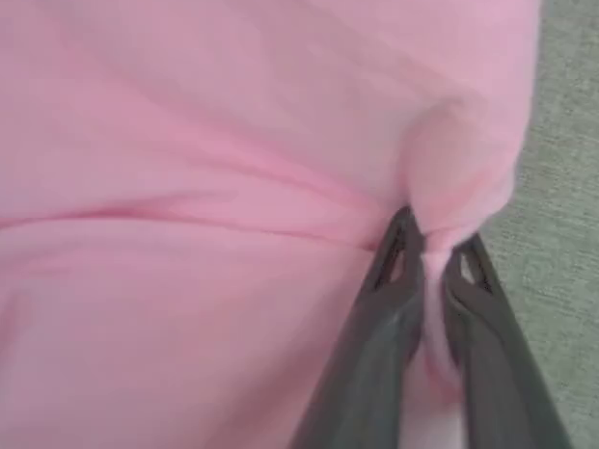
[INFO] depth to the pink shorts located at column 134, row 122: 12 cm
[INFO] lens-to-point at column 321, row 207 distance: 11 cm
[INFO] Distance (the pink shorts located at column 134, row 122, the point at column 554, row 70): 10 cm
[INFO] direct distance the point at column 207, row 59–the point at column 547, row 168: 8 cm
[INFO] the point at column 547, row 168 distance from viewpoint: 11 cm
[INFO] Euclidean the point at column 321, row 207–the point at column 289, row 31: 4 cm
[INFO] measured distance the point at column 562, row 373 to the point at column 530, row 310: 2 cm
